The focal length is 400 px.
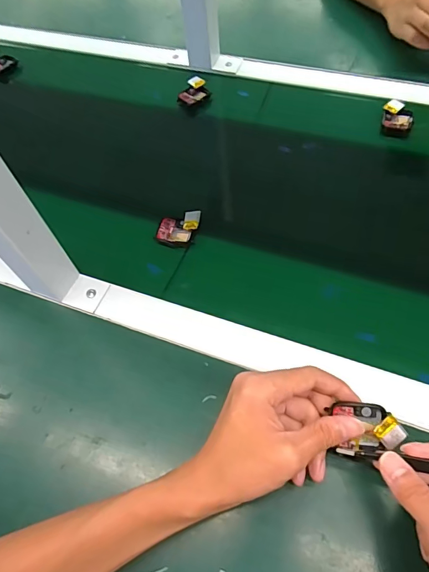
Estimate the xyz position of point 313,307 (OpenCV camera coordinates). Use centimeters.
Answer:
(10.4, 2.2, 42.1)

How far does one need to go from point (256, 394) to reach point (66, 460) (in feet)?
0.61

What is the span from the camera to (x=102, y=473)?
1.124 feet

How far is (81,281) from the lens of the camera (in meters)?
0.44

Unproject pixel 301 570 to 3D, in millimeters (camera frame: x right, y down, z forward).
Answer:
(66, 214, 302)

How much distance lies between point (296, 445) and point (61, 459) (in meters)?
0.21

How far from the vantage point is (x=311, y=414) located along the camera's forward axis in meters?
0.32

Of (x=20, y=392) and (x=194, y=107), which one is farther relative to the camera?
(x=194, y=107)

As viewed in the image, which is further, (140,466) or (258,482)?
(140,466)

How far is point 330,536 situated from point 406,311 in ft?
0.77

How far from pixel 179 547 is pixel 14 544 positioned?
119 mm

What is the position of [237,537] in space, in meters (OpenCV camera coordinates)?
(0.018, 0.197, 0.313)

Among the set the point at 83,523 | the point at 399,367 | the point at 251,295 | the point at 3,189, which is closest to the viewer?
the point at 83,523

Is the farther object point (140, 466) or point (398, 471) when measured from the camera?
point (140, 466)

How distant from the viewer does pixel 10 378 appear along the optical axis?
394 millimetres

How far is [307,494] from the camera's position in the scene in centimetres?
32.1

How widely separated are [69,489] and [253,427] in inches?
6.84

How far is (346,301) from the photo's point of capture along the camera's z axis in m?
0.43

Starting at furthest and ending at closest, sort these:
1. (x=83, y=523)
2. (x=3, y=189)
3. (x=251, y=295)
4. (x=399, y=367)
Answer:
(x=251, y=295)
(x=399, y=367)
(x=3, y=189)
(x=83, y=523)

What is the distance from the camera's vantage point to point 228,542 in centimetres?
31.2

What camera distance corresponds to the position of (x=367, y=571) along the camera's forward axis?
29.7 cm

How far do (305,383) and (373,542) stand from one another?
0.430 feet

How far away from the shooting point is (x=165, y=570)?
30.7cm
